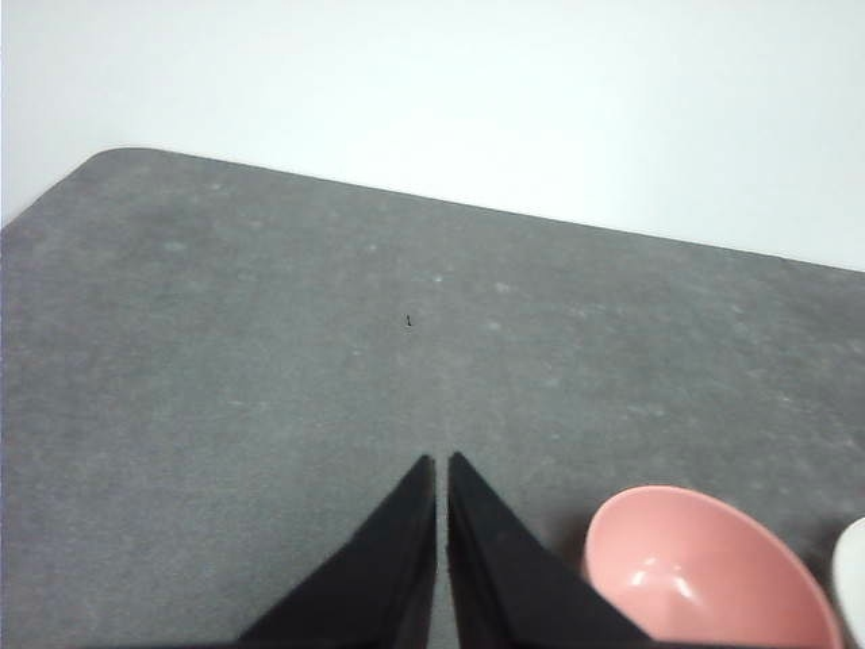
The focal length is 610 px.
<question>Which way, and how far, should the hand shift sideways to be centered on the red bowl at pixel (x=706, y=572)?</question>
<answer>Right by 5.7 inches.</answer>
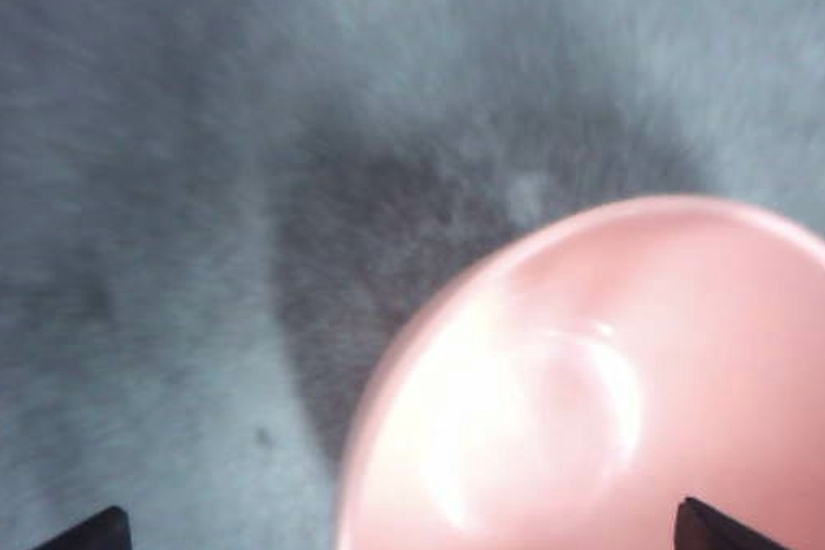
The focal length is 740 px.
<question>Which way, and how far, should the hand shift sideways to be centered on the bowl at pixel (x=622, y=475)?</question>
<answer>Right by 2.2 inches.</answer>
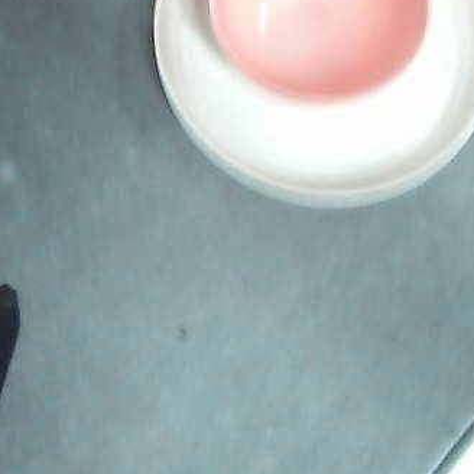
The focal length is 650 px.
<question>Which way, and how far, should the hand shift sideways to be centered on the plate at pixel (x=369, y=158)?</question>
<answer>Right by 2.4 inches.</answer>
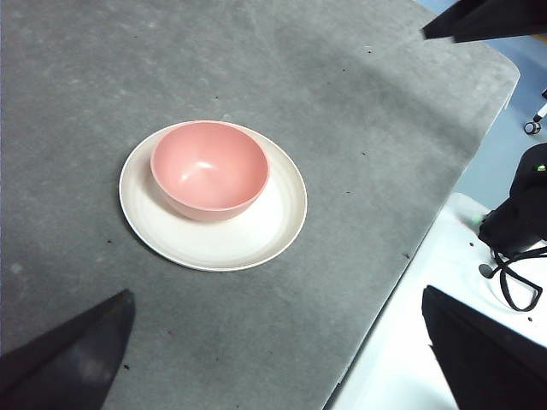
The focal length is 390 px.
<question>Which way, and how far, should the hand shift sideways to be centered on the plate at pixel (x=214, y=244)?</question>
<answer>Left by 2.7 inches.</answer>
